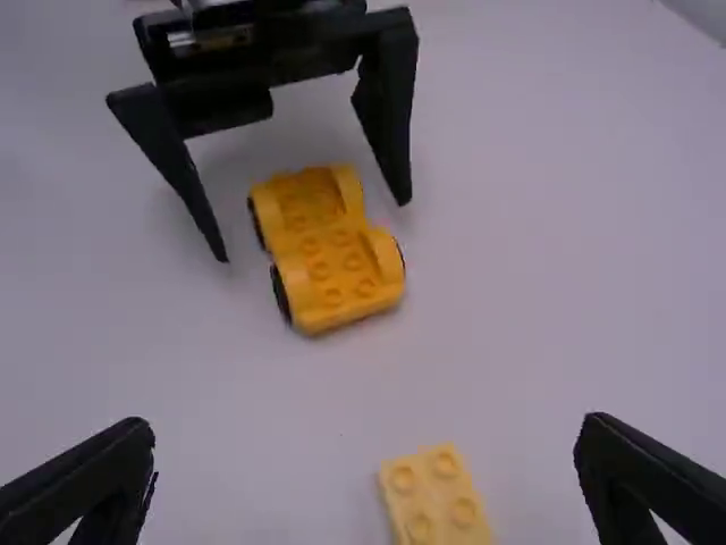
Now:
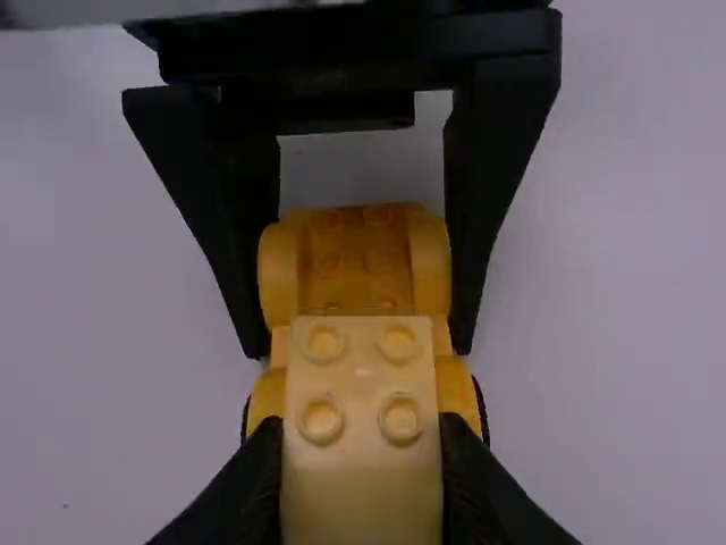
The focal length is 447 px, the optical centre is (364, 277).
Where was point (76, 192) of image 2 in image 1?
[72, 211]
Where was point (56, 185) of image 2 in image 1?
[52, 210]
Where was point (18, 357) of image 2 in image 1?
[69, 316]
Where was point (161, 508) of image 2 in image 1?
[207, 370]
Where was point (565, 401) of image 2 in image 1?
[427, 266]
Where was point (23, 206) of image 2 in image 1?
[29, 227]
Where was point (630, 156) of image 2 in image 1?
[438, 141]
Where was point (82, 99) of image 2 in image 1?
[49, 150]
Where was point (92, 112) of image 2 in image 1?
[62, 158]
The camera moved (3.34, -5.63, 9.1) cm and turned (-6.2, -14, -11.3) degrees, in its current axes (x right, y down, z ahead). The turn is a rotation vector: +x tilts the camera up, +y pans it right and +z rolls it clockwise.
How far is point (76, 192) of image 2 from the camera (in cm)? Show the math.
Match in image 1: (72, 211)
Lens distortion: small
With the camera's turn undone = (72, 211) rotated by (6.2, 14, 11.3) degrees = (224, 130)
Shift in x = 224 - 76 = 148 px
Pixels from centre = 224 - 364 = -140 px
Depth = (focal length * move right - pixels from centre * move ahead) / shift = (447 * 3.34 - (-140) * 9.1) / 148 = (1492.98 - (-1274)) / 148 = 2766.98 / 148 = 18.7 cm
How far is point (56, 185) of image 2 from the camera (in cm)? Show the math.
Match in image 1: (52, 210)
Lens distortion: small
With the camera's turn undone = (52, 210) rotated by (6.2, 14, 11.3) degrees = (208, 126)
Shift in x = 208 - 56 = 152 px
Pixels from centre = 208 - 364 = -156 px
Depth = (focal length * move right - pixels from centre * move ahead) / shift = (447 * 3.34 - (-156) * 9.1) / 152 = (1492.98 - (-1419.6)) / 152 = 2912.58 / 152 = 19.2 cm
